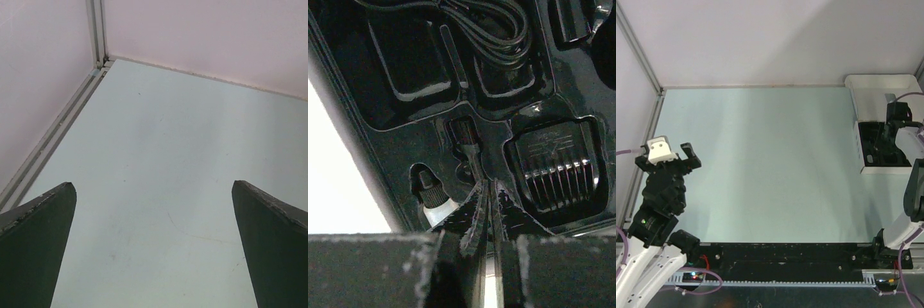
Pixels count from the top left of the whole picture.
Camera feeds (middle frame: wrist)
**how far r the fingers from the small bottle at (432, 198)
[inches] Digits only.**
1.5

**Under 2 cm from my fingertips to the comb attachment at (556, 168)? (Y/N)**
N.

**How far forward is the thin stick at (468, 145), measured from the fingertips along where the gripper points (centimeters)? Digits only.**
1.8

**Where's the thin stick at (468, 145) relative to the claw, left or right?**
left

